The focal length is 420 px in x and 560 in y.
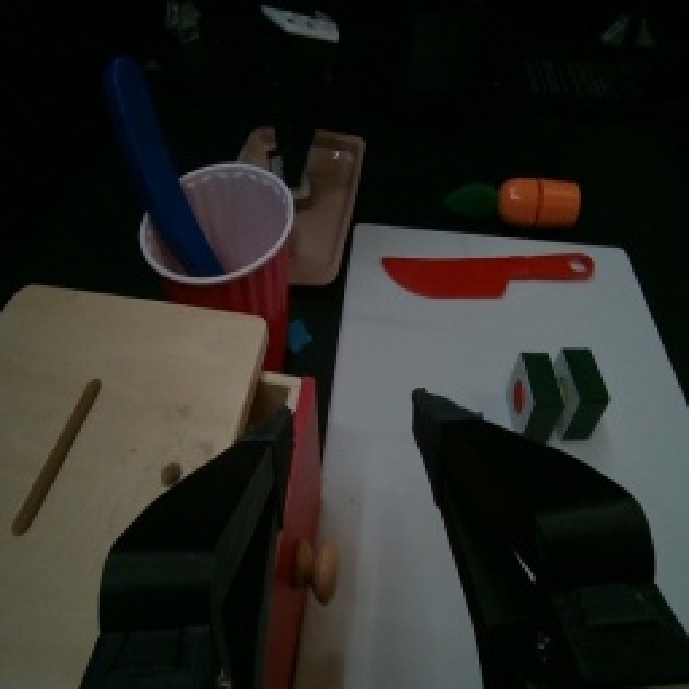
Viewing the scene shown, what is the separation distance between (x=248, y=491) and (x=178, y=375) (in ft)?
0.385

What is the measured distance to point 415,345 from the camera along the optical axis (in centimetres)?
33.7

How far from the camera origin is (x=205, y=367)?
195 mm

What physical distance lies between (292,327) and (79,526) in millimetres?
215

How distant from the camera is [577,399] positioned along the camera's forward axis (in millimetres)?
262

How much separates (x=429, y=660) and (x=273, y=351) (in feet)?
0.560

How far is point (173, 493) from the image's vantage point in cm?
8.9

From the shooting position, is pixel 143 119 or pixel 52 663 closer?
pixel 52 663

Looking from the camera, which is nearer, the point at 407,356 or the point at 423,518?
the point at 423,518

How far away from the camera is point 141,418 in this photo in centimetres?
18.1

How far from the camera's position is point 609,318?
1.142 ft

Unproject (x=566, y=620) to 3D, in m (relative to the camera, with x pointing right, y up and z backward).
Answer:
(0.036, -0.033, -0.068)

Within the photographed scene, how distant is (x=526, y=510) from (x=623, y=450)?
0.262 metres

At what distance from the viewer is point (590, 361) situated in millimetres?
272

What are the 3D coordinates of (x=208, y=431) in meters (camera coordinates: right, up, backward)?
(-0.058, -0.026, -0.177)

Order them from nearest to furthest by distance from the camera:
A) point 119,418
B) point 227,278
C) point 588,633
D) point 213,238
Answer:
1. point 588,633
2. point 119,418
3. point 227,278
4. point 213,238

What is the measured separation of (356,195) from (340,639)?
337mm

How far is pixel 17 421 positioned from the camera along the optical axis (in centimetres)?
18.2

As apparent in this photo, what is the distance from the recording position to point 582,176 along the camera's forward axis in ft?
1.526

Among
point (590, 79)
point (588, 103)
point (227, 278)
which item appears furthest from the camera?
point (590, 79)

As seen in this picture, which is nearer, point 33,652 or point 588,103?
point 33,652

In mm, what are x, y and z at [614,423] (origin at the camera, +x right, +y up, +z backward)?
(193, -39, -295)

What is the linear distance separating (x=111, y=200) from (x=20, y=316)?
0.959ft
